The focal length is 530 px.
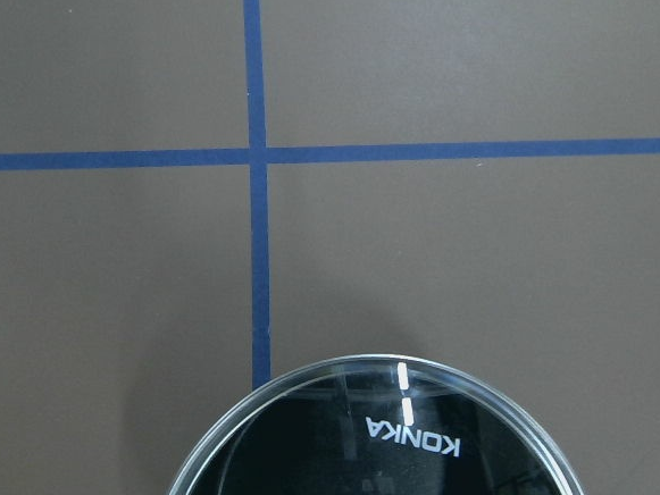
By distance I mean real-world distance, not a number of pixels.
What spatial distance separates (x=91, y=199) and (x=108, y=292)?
5.6cm

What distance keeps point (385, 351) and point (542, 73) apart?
198 millimetres

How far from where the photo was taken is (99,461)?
0.951ft

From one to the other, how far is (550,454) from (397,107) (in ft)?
0.676

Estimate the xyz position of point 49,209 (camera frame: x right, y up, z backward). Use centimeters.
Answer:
(-16.3, 2.2, -30.7)

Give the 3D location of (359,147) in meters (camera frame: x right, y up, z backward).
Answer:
(0.018, 0.061, -0.317)

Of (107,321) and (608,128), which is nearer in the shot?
(107,321)

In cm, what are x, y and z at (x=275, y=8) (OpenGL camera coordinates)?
(-3.4, 14.9, -32.8)

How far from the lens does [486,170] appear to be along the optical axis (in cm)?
31.7

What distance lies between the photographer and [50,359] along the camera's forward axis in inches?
11.67

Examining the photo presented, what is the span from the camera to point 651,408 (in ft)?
0.989

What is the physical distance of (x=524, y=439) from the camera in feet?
0.776

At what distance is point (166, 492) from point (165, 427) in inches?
1.34

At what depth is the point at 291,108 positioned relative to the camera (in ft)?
1.048

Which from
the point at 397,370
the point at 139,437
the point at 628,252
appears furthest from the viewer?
the point at 628,252

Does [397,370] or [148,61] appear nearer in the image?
[397,370]

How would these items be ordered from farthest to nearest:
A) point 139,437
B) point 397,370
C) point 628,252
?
point 628,252 > point 139,437 > point 397,370

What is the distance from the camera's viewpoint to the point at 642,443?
11.76 inches

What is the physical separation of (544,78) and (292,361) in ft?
0.759

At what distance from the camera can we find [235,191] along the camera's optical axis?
31.2 centimetres

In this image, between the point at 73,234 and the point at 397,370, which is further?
the point at 73,234

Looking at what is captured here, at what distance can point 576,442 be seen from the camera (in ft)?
0.977

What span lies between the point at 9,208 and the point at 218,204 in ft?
0.396
